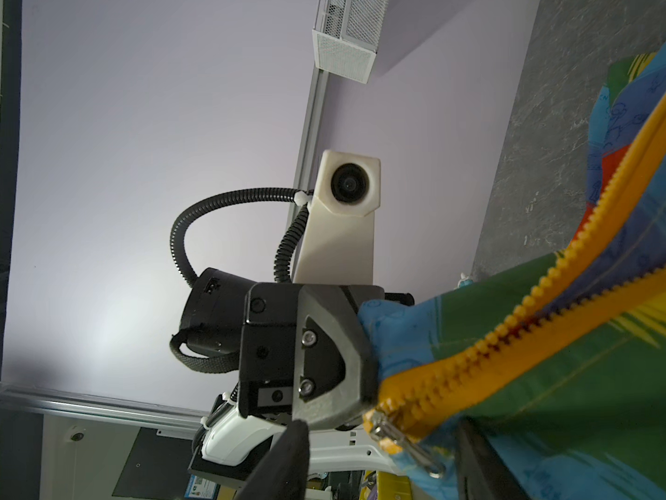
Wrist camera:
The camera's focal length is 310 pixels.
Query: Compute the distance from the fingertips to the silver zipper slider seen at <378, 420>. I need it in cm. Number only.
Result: 0.7
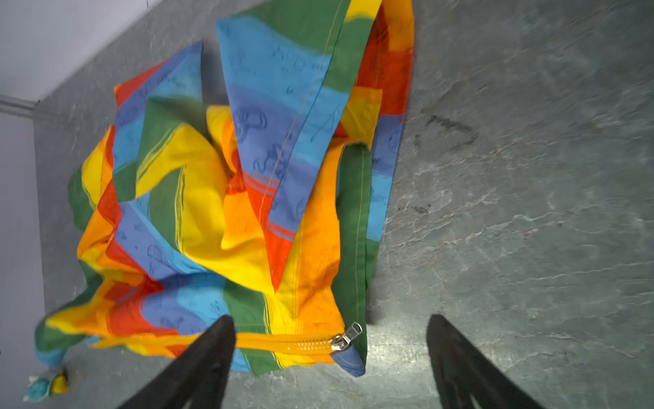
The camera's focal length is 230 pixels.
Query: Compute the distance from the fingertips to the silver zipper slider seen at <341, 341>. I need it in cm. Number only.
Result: 10.5
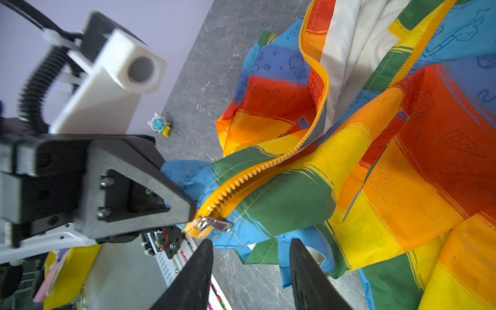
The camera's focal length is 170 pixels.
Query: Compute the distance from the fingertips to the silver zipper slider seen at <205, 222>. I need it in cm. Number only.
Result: 4.0
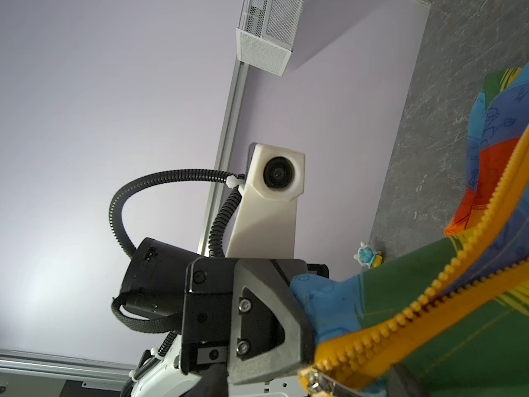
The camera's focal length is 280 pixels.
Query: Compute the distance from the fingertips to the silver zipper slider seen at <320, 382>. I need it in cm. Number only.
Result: 0.7
